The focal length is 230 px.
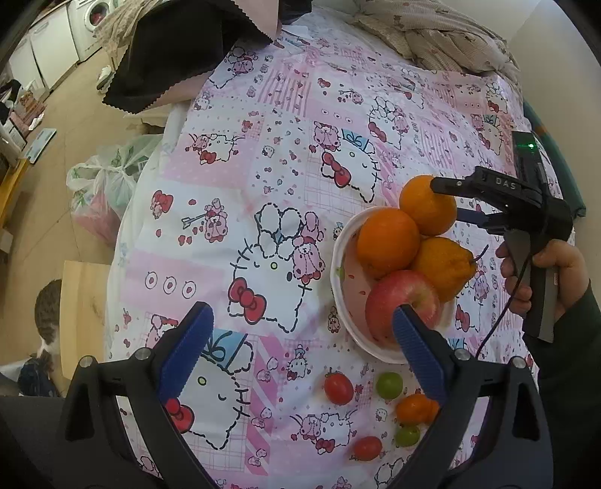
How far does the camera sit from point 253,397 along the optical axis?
18.2cm

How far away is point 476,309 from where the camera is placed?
299 mm

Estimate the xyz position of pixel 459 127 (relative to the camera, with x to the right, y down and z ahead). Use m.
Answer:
(0.440, -0.317, 0.477)

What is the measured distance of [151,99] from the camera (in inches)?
10.52

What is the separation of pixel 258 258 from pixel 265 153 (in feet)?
0.454

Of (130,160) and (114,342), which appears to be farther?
(130,160)

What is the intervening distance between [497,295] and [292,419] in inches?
15.64

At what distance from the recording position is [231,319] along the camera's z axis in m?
0.204

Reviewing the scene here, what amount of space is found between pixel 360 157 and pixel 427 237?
0.522 feet

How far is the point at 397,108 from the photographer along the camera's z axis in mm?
411

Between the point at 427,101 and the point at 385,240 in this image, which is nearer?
the point at 385,240

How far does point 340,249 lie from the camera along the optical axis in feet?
0.823

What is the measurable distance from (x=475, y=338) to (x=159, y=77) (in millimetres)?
661

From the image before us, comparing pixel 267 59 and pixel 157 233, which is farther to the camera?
pixel 267 59

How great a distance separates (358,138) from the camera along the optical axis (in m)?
0.349

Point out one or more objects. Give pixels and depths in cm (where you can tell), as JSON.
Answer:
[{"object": "bumpy orange citrus", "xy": [445, 265], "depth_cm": 22.0}, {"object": "cat", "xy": [49, 312]}, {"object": "red apple", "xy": [390, 301], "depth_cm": 19.5}, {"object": "white bowl", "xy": [340, 301], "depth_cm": 22.4}, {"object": "plastic bag", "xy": [105, 188], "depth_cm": 43.4}]

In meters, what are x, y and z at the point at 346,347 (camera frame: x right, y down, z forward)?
(0.048, 0.114, 0.229)

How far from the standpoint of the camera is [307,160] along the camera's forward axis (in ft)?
0.979
